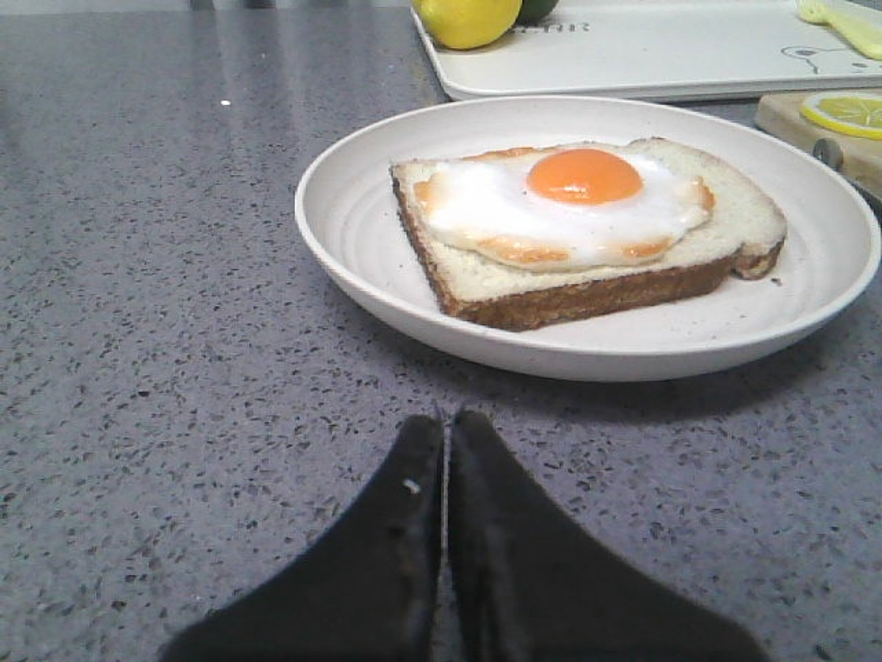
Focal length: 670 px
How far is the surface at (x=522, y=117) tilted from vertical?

33°.

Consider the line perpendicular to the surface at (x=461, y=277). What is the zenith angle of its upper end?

2°.

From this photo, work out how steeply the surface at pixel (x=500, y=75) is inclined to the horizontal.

1°.

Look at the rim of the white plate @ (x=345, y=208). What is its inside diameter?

19.1cm.

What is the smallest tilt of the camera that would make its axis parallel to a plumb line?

53°.

